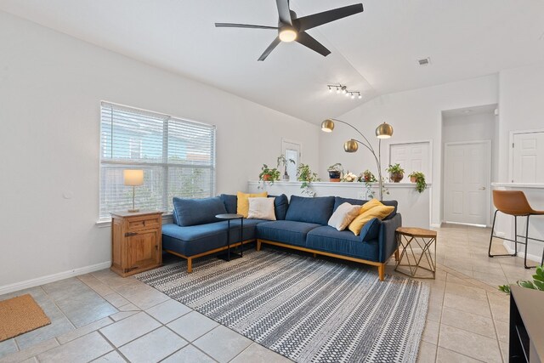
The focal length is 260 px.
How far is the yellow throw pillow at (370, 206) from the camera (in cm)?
345.9
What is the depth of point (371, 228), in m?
2.947
